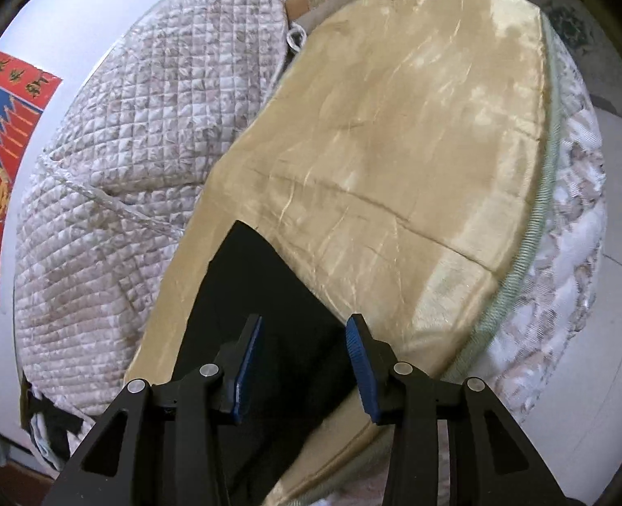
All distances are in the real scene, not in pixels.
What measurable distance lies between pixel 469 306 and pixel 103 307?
0.676 metres

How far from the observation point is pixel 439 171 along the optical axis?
119mm

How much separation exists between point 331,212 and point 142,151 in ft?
1.492

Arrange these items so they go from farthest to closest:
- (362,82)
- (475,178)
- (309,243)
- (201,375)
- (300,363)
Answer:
(362,82), (309,243), (300,363), (475,178), (201,375)

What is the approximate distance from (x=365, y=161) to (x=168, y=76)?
533 millimetres

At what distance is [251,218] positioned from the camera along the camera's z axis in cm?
26.7

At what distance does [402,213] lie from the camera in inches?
5.19

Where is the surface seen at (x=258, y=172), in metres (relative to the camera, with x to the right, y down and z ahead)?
(-0.065, -0.100, 0.297)

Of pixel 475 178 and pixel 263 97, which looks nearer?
pixel 475 178

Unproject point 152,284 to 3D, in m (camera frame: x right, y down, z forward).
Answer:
(-0.381, 0.075, 0.515)

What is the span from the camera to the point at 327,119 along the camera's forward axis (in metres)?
0.230

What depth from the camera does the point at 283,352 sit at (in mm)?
141

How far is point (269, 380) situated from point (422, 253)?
0.112m

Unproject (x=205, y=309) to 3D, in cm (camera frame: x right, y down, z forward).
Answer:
(-9.4, 5.0, 20.6)

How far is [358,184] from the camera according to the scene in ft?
0.548

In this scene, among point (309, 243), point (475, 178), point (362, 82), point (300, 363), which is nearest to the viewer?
point (475, 178)

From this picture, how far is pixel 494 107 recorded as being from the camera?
99 mm

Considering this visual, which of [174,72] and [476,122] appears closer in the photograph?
[476,122]

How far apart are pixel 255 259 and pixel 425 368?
139 millimetres

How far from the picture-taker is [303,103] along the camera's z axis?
0.988 ft

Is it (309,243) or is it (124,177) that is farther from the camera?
(124,177)

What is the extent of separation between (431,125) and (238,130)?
49.1 cm

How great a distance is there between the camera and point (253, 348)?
0.300ft
